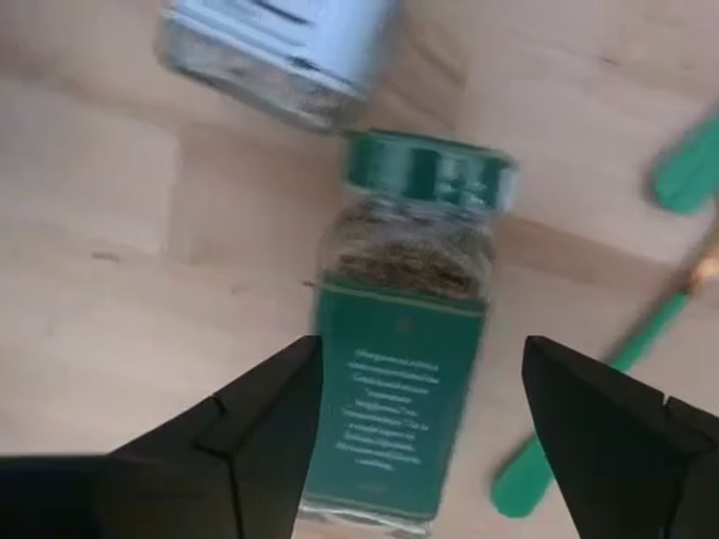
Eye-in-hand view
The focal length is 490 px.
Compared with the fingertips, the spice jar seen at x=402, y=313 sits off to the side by 0.6 cm to the left.
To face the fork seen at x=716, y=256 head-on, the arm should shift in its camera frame up.
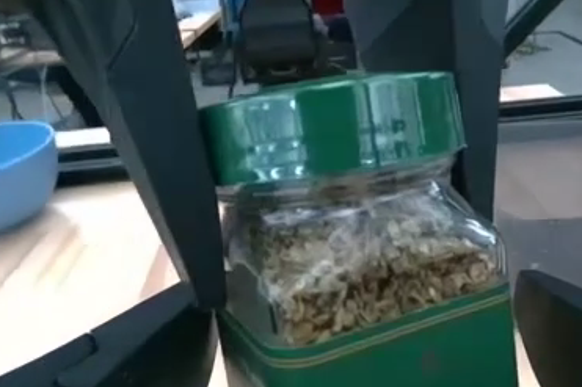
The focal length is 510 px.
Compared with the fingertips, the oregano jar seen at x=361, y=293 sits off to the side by 0.5 cm to the left.
